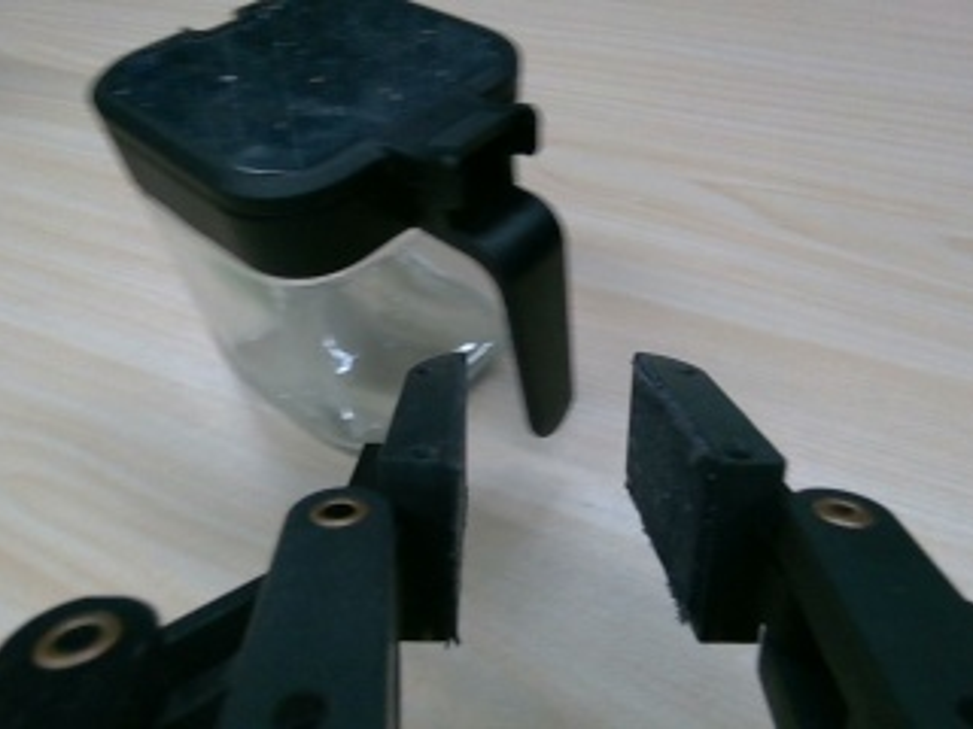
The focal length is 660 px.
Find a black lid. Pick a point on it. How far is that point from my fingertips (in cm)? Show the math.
Where the fingertips would meet: at (543, 402), depth ≈ 11.2 cm
Black lid: at (305, 119), depth ≈ 11.3 cm
Ahead = object depth − fingertip depth = 11.3 − 11.2 = 0.1 cm
Right of the fingertips ≈ -4.1 cm
Down from the fingertips ≈ -4.9 cm
Straight-line distance = √(ahead² + right² + down²) = √(0.1² + (-4.1)² + (-4.9)²) = 6.4 cm
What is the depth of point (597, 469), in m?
0.174
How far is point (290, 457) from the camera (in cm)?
17.9
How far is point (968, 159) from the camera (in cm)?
25.6
